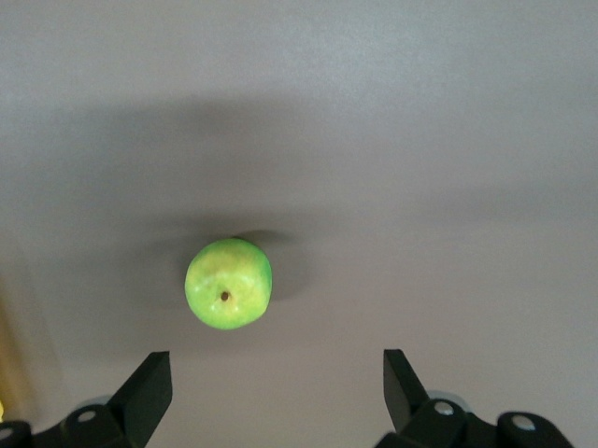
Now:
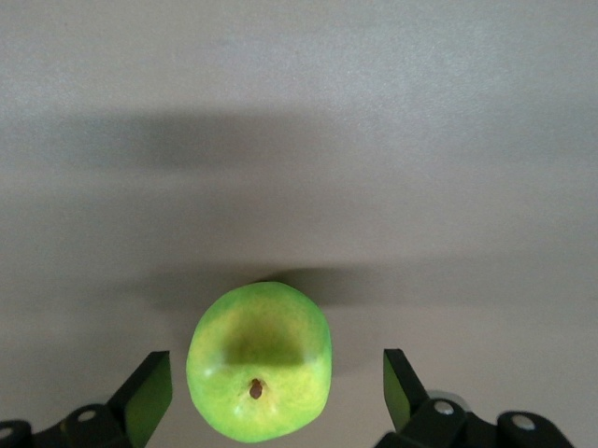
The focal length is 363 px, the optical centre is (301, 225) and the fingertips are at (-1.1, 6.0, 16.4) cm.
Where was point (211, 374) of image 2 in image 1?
[199, 289]
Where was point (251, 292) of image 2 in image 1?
[220, 244]
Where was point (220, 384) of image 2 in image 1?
[204, 294]
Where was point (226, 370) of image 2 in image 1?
[207, 285]
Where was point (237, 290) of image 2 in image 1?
[212, 243]
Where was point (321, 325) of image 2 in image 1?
[262, 260]
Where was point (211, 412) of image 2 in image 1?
[200, 310]
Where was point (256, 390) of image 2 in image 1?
[224, 296]
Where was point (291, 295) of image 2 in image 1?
[244, 244]
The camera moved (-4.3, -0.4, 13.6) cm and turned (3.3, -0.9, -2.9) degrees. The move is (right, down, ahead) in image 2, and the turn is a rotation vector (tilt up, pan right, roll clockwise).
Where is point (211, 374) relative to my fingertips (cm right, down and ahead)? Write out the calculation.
Match in image 1: (199, 289)
Lens distortion: small
Without the rotation = (199, 289) rotated by (-3.3, 0.9, 2.9) degrees = (200, 305)
Parallax in y = 305 − 374 = -69 px
Pixels from centre = 305 − 225 = 80 px
Depth = (focal length × move down − pixels from centre × move ahead) ÷ parallax = (363 × (-0.4) − 80 × 13.6) ÷ (-69) = (-145.2 − 1088) ÷ (-69) = -1233.2 ÷ (-69) = 17.9 cm
Right of the camera = (x − centre x) × depth ÷ focal length = (211 − 301) × 17.9 ÷ 363 = -4.4 cm
Down from the camera = (y − centre y) × depth ÷ focal length = (374 − 225) × 17.9 ÷ 363 = 7.3 cm
From the fingertips = (right, down, depth) − fingertips = (-4.4, 7.3, 17.9) − (-1.1, 6.0, 16.4) = (-3.3, 1.3, 1.5) cm
If I closed now, would that point be between the fingertips? maybe
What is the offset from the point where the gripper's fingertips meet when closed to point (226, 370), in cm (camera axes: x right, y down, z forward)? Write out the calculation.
Match in image 1: (207, 285)
Lens distortion: small
Without the rotation = (207, 285) rotated by (-3.3, 0.9, 2.9) degrees = (209, 302)
Parallax in y = 302 − 370 = -68 px
Pixels from centre = 302 − 225 = 77 px
Depth = (focal length × move down − pixels from centre × move ahead) ÷ parallax = (363 × (-0.4) − 77 × 13.6) ÷ (-68) = (-145.2 − 1047.2) ÷ (-68) = -1192.4 ÷ (-68) = 17.5 cm
Right of the camera = (x − centre x) × depth ÷ focal length = (226 − 301) × 17.5 ÷ 363 = -3.6 cm
Down from the camera = (y − centre y) × depth ÷ focal length = (370 − 225) × 17.5 ÷ 363 = 7.0 cm
From the fingertips = (right, down, depth) − fingertips = (-3.6, 7.0, 17.5) − (-1.1, 6.0, 16.4) = (-2.5, 1.0, 1.1) cm
If I closed now, would that point be between the fingertips? maybe
